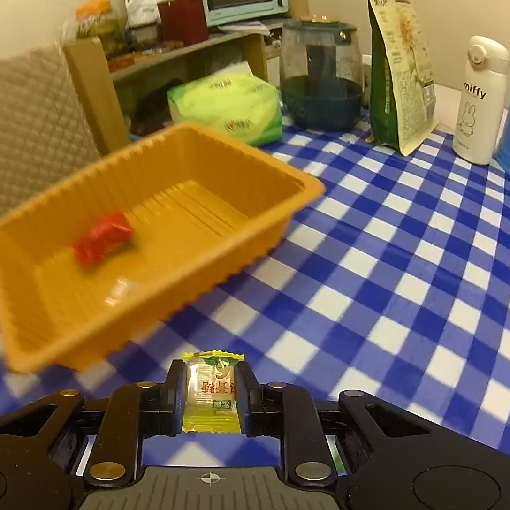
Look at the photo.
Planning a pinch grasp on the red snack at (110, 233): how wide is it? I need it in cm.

3.3 cm

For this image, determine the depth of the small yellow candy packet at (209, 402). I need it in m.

0.127 m

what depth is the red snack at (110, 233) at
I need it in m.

0.329 m

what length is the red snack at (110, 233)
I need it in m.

0.063 m

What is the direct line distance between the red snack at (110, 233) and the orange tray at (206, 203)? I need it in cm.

11.2 cm

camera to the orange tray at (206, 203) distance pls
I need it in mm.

377 mm

